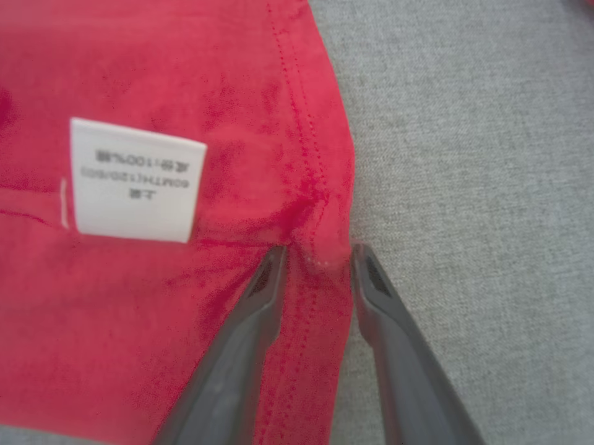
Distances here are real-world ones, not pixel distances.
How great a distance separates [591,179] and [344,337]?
109 mm

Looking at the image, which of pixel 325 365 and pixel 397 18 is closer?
pixel 325 365

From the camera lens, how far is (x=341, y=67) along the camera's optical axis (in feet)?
0.390

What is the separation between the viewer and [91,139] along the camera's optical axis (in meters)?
0.073

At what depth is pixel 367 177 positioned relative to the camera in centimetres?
10.7

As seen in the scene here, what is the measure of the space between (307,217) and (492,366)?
8.1 cm

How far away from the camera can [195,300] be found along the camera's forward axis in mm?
104

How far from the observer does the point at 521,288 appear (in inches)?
3.71

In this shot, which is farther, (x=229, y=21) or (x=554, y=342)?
(x=229, y=21)

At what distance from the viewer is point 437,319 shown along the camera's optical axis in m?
0.095

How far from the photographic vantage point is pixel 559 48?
11.3cm

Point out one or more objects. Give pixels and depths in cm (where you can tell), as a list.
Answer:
- puckered red hem [118,309]: 10.3 cm
- label [133,179]

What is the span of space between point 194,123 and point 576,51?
0.153 meters

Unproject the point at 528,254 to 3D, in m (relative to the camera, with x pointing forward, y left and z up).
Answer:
(0.096, -0.081, -0.011)

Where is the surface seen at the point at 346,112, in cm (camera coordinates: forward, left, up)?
(11.4, -1.9, 4.1)

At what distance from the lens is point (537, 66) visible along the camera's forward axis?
112mm

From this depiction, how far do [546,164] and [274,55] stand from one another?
0.110 m

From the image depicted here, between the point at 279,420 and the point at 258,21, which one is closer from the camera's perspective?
the point at 279,420
